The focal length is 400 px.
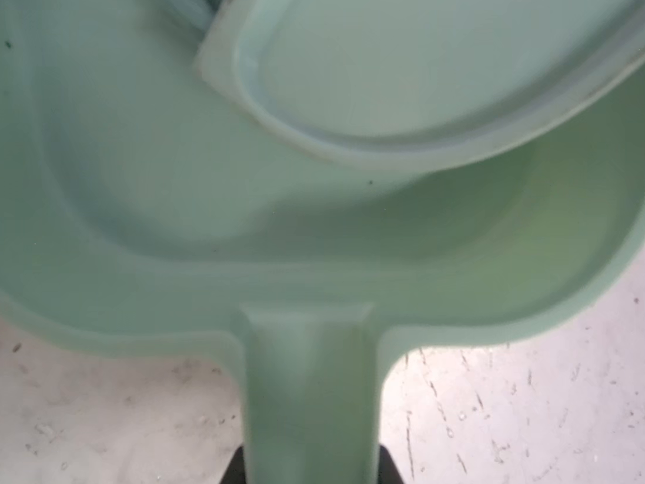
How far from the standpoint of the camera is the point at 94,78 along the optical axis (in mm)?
88

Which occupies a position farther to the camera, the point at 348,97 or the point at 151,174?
the point at 151,174

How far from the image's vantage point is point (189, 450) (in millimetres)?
113

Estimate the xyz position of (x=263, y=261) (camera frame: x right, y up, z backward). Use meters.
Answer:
(-0.015, -0.005, -0.099)

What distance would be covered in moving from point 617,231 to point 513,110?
3.2 cm

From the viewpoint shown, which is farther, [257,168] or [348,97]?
[257,168]

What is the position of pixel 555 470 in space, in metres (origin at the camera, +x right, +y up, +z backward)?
(0.079, -0.073, -0.136)

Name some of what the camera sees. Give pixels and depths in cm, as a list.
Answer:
- green dustpan (187, 189): 9.5 cm
- brush (432, 20): 6.4 cm

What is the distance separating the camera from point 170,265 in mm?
95

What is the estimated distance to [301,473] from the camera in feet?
0.242

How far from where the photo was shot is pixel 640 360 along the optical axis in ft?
0.438

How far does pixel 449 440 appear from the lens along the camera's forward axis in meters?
0.127

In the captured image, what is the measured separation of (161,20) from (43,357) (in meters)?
0.083

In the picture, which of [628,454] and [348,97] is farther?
[628,454]

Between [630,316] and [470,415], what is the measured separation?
0.059 meters

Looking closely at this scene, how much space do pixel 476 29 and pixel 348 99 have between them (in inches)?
0.89

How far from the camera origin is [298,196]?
9.8 cm

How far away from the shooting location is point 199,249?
0.097 metres
